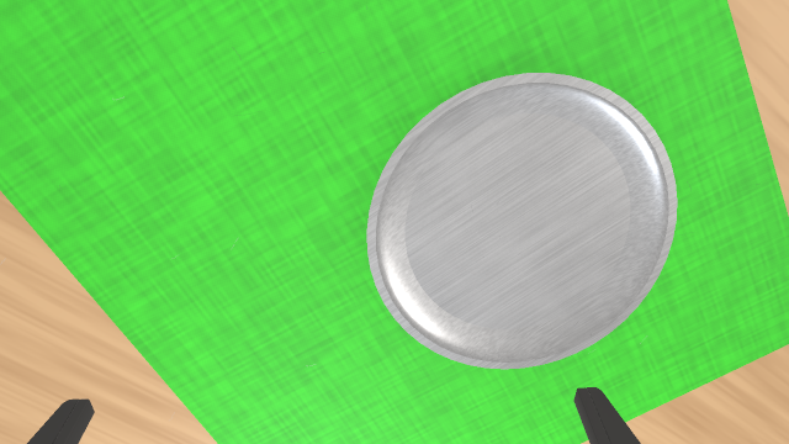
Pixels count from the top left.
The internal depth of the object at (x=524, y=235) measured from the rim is 9 mm.
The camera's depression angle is 70 degrees.
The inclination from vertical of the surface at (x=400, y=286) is 64 degrees.
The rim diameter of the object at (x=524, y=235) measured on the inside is 143 mm.
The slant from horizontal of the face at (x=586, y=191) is 0 degrees.
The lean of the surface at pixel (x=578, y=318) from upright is 69 degrees.
